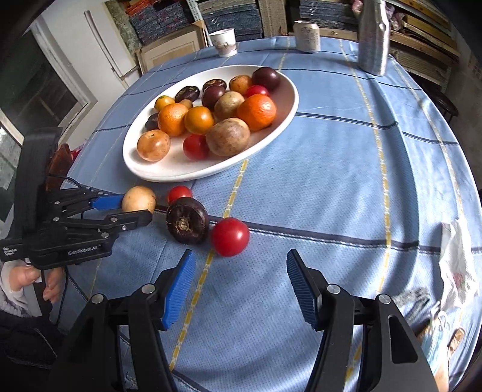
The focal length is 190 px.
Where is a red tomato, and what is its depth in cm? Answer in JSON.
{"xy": [230, 236], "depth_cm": 14.1}
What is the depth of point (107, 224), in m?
0.131
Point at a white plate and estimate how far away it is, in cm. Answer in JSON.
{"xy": [174, 168], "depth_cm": 20.9}
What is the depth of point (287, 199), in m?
0.171
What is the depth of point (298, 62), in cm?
30.3
